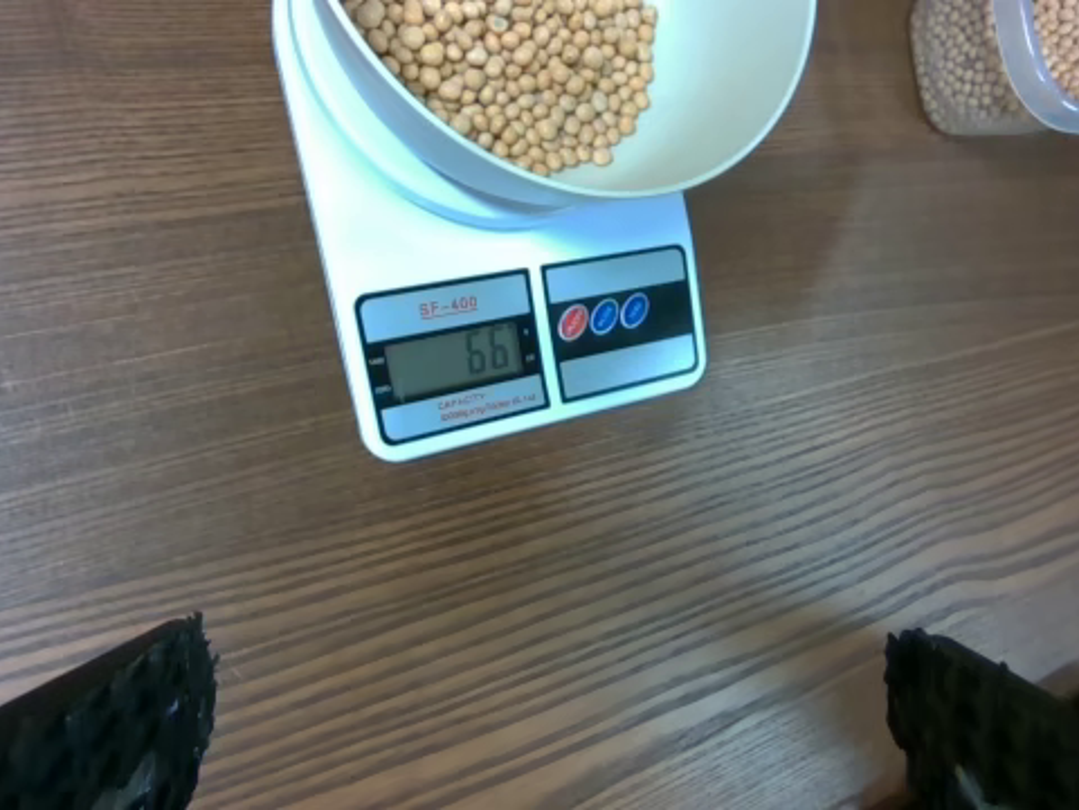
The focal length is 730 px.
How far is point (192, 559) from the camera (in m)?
0.253
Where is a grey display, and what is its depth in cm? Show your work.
Location: (468, 358)
Edges: (389, 375), (521, 346)
Size in pixels = √((521 − 389)² + (375 − 346)²) = 135 px
Actual size ≈ 5.2 cm
Distance from the camera = focal length × actual size / size in pixels = 730 × 5.2 / 135 = 28.1 cm
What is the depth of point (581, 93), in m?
0.265
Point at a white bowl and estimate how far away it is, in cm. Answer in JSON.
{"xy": [733, 46], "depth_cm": 26.0}
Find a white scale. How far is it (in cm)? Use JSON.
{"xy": [518, 313], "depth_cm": 28.3}
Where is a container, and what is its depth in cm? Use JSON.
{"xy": [994, 93], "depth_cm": 35.5}
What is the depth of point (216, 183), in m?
0.258
